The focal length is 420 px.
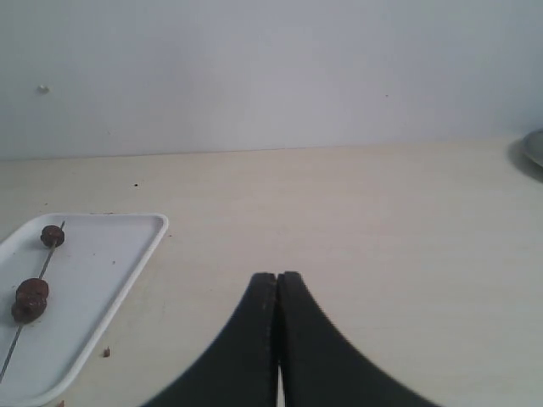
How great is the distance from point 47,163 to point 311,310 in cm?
73.4

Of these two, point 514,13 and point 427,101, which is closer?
point 514,13

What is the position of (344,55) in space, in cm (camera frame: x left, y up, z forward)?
(-10.5, 18.4, 59.0)

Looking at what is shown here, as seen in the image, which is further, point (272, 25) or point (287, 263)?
point (272, 25)

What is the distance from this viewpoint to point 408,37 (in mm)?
568

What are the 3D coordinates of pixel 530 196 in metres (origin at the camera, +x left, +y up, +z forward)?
(-0.309, -0.012, 0.501)

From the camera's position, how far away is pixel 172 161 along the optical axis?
678 millimetres

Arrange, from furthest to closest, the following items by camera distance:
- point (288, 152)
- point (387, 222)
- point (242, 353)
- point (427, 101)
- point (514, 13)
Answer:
point (288, 152) > point (427, 101) > point (514, 13) > point (387, 222) > point (242, 353)

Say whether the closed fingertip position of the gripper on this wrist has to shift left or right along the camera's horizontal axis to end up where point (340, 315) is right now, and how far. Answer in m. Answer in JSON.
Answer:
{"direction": "right", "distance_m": 0.059}

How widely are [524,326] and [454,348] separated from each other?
6.4 centimetres

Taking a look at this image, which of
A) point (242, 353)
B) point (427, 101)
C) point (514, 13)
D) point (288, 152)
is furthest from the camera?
point (288, 152)

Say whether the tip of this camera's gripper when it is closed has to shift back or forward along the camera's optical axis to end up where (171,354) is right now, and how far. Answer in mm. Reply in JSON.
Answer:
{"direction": "forward", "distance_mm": 224}

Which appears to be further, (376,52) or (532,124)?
(532,124)

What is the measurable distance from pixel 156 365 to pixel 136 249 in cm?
16.5

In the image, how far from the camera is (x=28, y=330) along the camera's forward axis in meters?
0.377

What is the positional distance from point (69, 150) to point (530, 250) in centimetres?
68.8

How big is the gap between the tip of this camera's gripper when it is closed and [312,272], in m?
0.303

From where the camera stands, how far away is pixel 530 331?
33.1 centimetres

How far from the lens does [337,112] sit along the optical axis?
64.2 cm

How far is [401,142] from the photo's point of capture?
2.174ft

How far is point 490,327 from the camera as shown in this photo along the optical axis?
33.8cm

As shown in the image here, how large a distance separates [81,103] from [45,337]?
41.6 centimetres

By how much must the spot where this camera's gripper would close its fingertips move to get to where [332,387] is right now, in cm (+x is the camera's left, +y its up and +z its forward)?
(-0.8, 0.3, -5.5)

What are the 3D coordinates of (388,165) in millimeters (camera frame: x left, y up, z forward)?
(-170, 30, 604)

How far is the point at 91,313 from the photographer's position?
1.281 feet

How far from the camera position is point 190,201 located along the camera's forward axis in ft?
1.840

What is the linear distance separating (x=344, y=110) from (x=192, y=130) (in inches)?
9.69
